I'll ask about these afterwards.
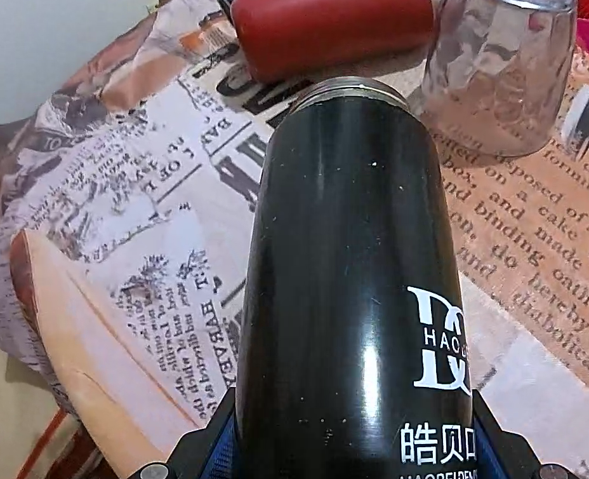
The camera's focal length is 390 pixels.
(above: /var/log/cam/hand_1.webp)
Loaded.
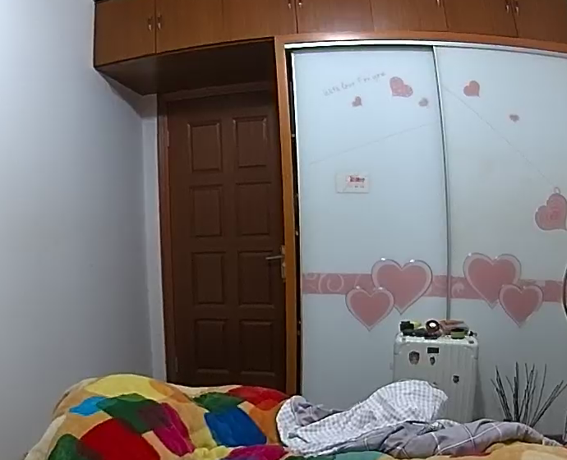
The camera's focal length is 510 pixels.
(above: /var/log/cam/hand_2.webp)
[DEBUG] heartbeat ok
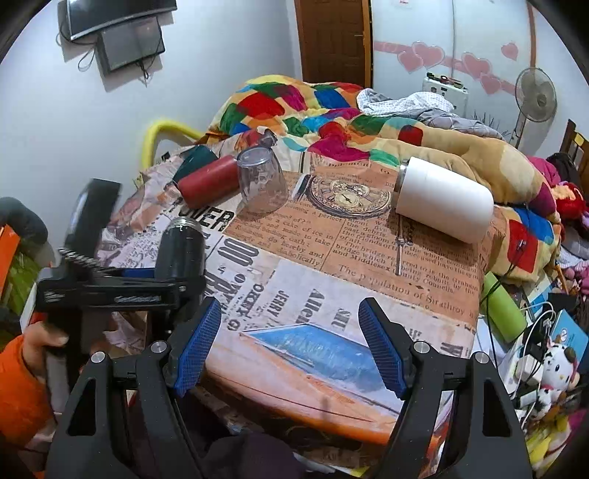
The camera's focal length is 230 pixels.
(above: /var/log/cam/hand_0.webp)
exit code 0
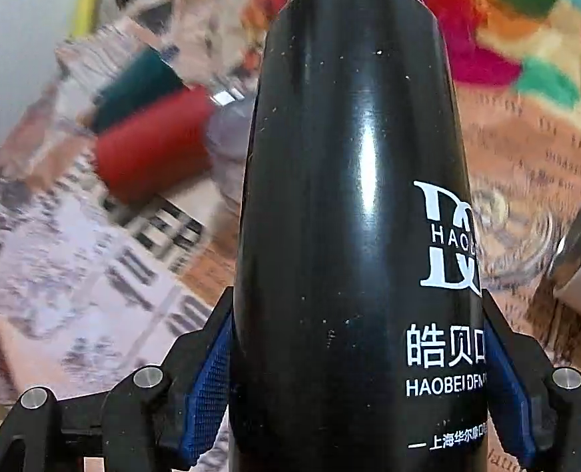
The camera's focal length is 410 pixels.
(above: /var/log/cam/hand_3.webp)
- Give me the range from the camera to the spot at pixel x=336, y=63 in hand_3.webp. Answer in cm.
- 8.3 cm
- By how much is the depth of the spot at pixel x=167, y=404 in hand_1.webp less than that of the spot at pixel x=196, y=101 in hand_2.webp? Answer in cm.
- 305.6 cm
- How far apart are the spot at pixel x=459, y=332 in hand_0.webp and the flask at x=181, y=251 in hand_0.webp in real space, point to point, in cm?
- 33.2 cm
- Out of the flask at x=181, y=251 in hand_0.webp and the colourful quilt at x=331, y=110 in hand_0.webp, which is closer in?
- the flask
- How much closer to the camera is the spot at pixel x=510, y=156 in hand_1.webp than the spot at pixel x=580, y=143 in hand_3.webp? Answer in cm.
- 19.0 cm
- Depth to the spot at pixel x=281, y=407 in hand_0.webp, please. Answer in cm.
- 18.0 cm
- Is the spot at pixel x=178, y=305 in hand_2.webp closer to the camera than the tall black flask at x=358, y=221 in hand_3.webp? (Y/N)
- N
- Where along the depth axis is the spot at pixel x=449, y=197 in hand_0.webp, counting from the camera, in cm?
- 21.9 cm
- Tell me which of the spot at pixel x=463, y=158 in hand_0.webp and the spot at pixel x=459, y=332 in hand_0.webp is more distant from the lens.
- the spot at pixel x=463, y=158 in hand_0.webp
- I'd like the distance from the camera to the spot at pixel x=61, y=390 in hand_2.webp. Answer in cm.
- 211.2 cm
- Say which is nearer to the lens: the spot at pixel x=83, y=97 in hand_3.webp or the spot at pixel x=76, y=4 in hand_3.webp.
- the spot at pixel x=83, y=97 in hand_3.webp
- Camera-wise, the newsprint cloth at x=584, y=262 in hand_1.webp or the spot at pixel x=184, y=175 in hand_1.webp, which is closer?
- the newsprint cloth at x=584, y=262 in hand_1.webp
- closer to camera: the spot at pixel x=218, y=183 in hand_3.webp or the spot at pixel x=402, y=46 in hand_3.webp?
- the spot at pixel x=402, y=46 in hand_3.webp
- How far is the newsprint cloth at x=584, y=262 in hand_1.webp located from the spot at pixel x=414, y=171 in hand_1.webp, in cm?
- 9.9 cm
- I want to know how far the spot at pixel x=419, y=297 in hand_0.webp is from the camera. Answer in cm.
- 22.3 cm
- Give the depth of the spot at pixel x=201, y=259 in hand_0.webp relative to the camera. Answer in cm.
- 25.6 cm
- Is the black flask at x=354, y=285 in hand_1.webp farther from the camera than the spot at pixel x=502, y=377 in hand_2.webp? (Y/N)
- N
